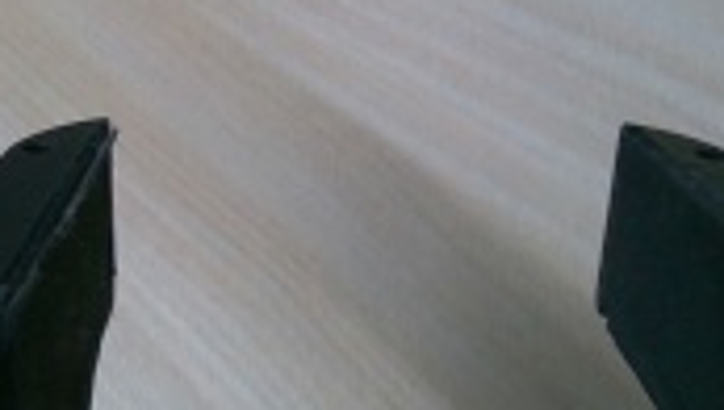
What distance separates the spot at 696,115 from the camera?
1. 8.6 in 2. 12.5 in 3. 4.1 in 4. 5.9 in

4.

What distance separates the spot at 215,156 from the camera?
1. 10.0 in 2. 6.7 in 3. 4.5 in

2.

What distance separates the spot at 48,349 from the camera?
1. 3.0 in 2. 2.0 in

1.

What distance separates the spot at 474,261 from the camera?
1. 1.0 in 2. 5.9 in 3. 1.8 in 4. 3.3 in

2.

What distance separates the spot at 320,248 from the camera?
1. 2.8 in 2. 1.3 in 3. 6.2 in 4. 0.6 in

3.

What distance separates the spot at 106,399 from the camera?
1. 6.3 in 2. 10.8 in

1.

